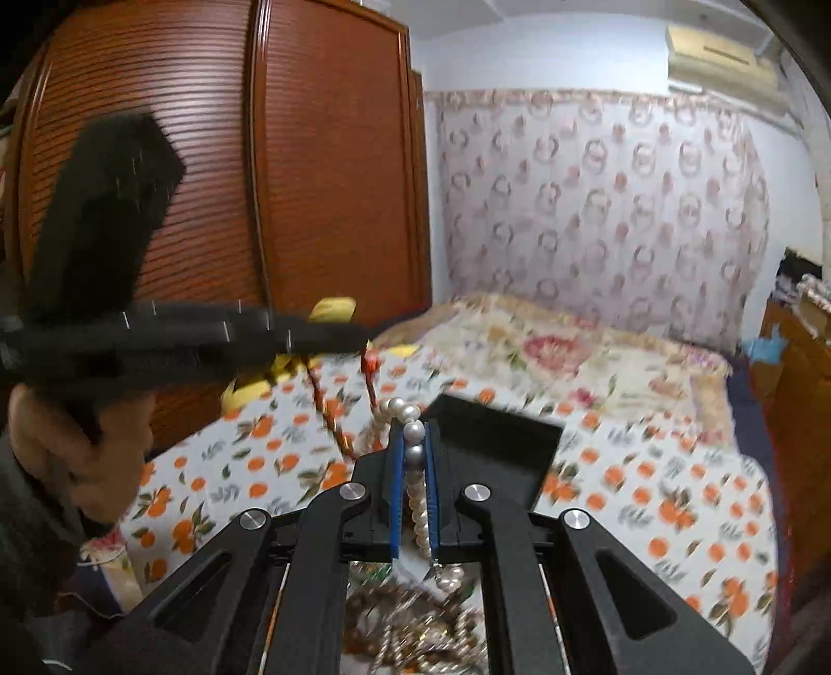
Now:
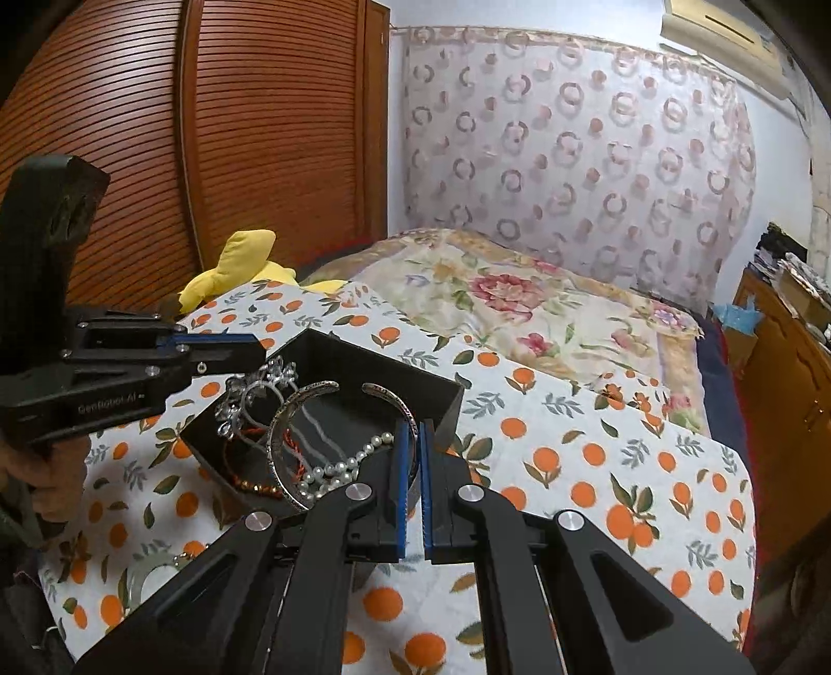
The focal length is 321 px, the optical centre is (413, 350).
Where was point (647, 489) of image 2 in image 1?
[684, 491]
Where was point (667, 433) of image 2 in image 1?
[697, 451]
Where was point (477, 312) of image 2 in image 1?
[530, 372]
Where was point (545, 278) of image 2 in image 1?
[587, 336]
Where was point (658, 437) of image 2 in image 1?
[690, 455]
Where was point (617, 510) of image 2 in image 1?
[665, 505]
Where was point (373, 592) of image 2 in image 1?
hidden
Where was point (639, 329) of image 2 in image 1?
[673, 375]
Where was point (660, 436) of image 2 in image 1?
[691, 454]
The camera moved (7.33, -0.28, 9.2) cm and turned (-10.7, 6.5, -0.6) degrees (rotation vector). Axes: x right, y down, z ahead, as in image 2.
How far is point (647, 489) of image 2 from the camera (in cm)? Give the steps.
In image 1: (684, 491)
Lens distortion: too large to triangulate
Estimated depth ~ 17.8 cm
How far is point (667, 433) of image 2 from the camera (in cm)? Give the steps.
In image 1: (697, 451)
Lens distortion: too large to triangulate
Estimated depth ~ 21.7 cm
